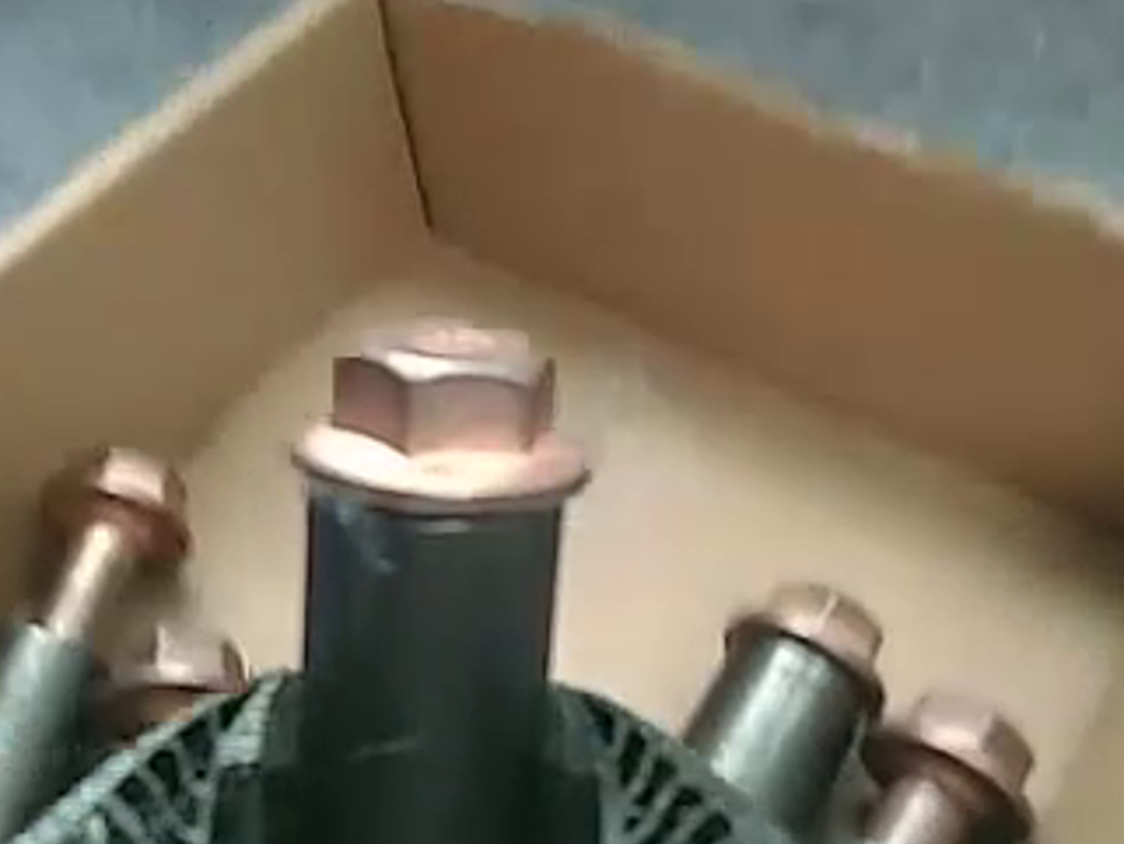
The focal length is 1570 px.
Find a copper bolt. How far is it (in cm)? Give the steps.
Location: (117, 499)
Endpoints: (110, 612), (119, 451)
Span in pixels = √((119 - 110)² + (612 - 451)²) = 161 px
True span ≈ 2.1 cm
Depth = focal length · true span / span in pixels = 1570 · 2.1 / 161 = 20.5 cm
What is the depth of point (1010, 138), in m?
0.272
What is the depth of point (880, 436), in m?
0.229
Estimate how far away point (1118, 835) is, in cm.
15.8
